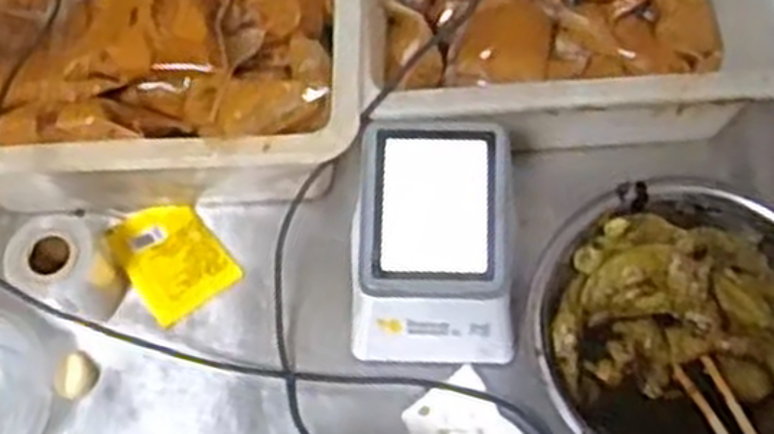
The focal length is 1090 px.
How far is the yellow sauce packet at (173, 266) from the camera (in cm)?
71.4
